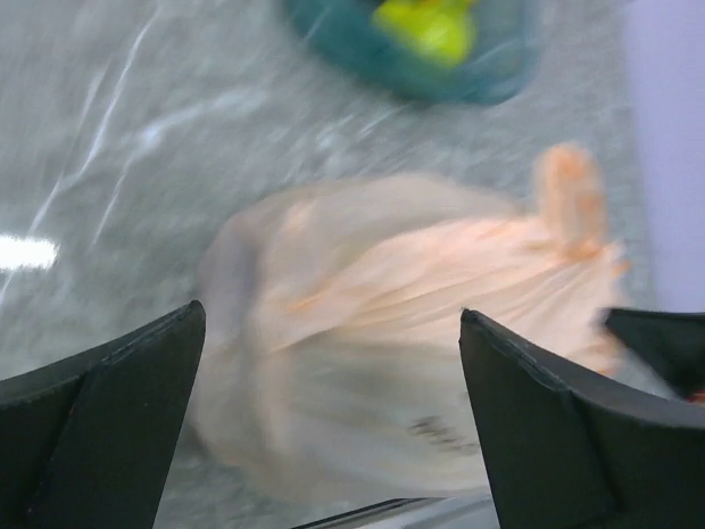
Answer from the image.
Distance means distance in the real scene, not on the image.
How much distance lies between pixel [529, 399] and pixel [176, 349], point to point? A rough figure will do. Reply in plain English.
Around 4 inches.

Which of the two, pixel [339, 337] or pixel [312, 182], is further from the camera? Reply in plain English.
Pixel [312, 182] is the farther one.

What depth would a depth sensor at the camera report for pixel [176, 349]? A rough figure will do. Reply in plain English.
The camera is 5 inches from pixel [176, 349].

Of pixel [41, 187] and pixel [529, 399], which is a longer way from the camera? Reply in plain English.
Looks like pixel [41, 187].

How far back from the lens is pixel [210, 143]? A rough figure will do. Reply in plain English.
Estimated at 12 inches.

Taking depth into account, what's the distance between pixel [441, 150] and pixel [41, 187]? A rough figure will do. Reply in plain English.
That's roughly 13 inches.

